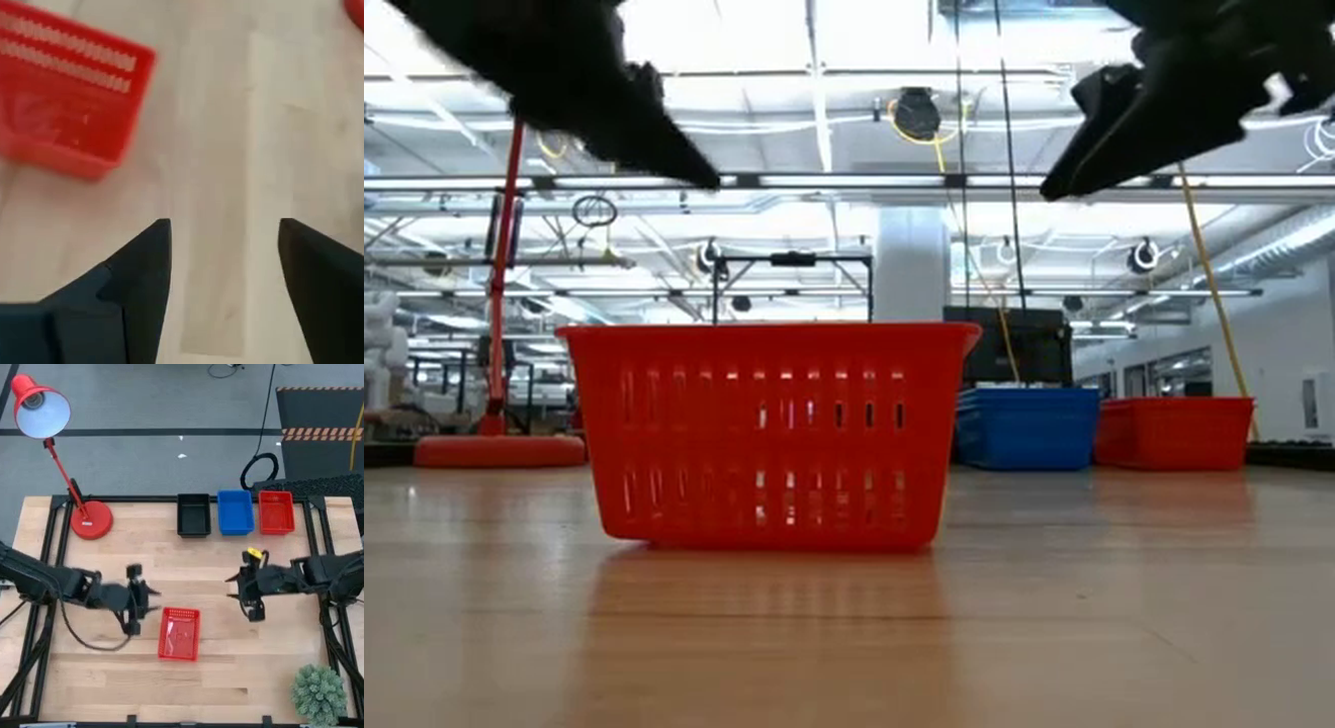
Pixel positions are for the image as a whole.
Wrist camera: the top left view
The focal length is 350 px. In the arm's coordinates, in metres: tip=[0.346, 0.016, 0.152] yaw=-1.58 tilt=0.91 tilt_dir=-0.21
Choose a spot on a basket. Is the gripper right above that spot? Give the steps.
Basket: pixel (17, 79)
Spot straight below the gripper: (149, 309)
Gap right in the image ~ -0.126 m
Gap up in the image ~ 0.177 m
Image right, in the arm's axes = (cos(yaw), sin(yaw)) = (cos(-1.58), sin(-1.58)) = (-0.009, -1.000)
Image up, in the arm's axes = (-sin(yaw), cos(yaw)) = (1.000, -0.009)
Move = gap right * image right + gap up * image up = -0.126 * (-0.009, -1.000) + 0.177 * (1.000, -0.009) = (0.178, 0.124) m
Target = tip + move = (0.346, 0.016) + (0.178, 0.124) = (0.524, 0.140) m
Distance to move = sqrt(0.178**2 + 0.124**2) = 0.217 m
Lined up (within 0.02 m)? 0.217 >= 0.02, so no
